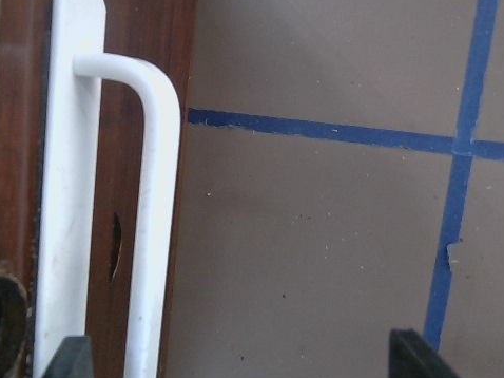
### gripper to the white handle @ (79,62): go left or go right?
left

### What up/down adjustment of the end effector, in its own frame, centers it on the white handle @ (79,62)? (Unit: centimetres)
up by 8.9 cm

